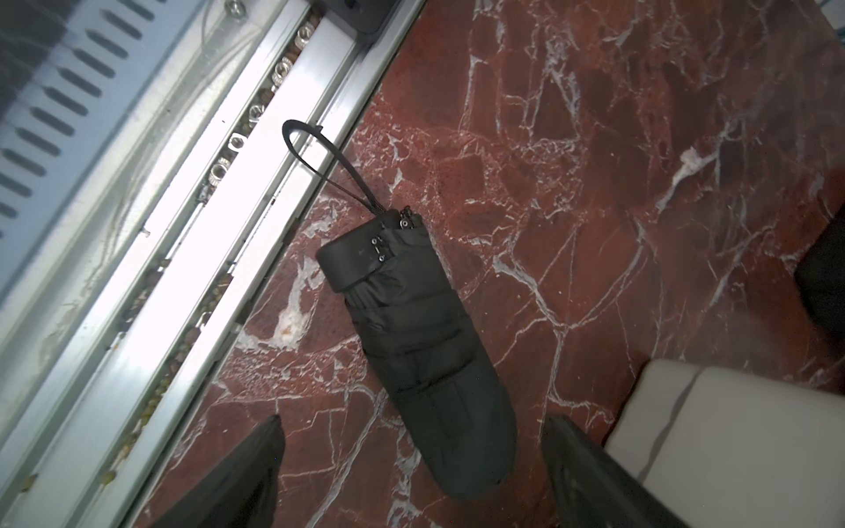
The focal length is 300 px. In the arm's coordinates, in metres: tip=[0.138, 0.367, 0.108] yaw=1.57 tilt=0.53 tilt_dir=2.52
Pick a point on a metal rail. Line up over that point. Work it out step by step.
Metal rail: at (256, 192)
Where the gripper would land: (378, 359)
Gap right in the image: about -0.063 m
Gap up in the image: about 0.082 m
Image right, in the arm's axes = (cos(yaw), sin(yaw)) = (cos(1.57), sin(1.57)) = (0.001, 1.000)
Image up, in the arm's axes = (-sin(yaw), cos(yaw)) = (-1.000, 0.001)
Move = gap right * image right + gap up * image up = -0.063 * (0.001, 1.000) + 0.082 * (-1.000, 0.001) = (-0.082, -0.063) m
New position = tip + move = (0.138, 0.367) + (-0.082, -0.063) = (0.056, 0.304) m
Distance to move = sqrt((-0.082)^2 + (-0.063)^2) = 0.103 m
Already lined up (within 0.02 m)? 0.103 >= 0.02, so no
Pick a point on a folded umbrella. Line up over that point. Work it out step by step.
Folded umbrella: at (420, 347)
Where the gripper would land: (378, 359)
Gap right in the image: about 0.021 m
Gap up in the image: about 0.005 m
Image right, in the arm's axes = (cos(yaw), sin(yaw)) = (cos(1.57), sin(1.57)) = (0.001, 1.000)
Image up, in the arm's axes = (-sin(yaw), cos(yaw)) = (-1.000, 0.001)
Move = gap right * image right + gap up * image up = 0.021 * (0.001, 1.000) + 0.005 * (-1.000, 0.001) = (-0.005, 0.021) m
New position = tip + move = (0.138, 0.367) + (-0.005, 0.021) = (0.133, 0.388) m
Distance to move = sqrt((-0.005)^2 + 0.021^2) = 0.022 m
Already lined up (within 0.02 m)? 0.022 >= 0.02, so no
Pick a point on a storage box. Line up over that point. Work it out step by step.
Storage box: at (732, 434)
Where the gripper would land: (378, 359)
Gap right in the image: about 0.204 m
Gap up in the image: about -0.048 m
Image right, in the arm's axes = (cos(yaw), sin(yaw)) = (cos(1.57), sin(1.57)) = (0.001, 1.000)
Image up, in the arm's axes = (-sin(yaw), cos(yaw)) = (-1.000, 0.001)
Move = gap right * image right + gap up * image up = 0.204 * (0.001, 1.000) + (-0.048) * (-1.000, 0.001) = (0.048, 0.204) m
New position = tip + move = (0.138, 0.367) + (0.048, 0.204) = (0.186, 0.571) m
Distance to move = sqrt(0.048^2 + 0.204^2) = 0.210 m
Already lined up (within 0.02 m)? 0.210 >= 0.02, so no
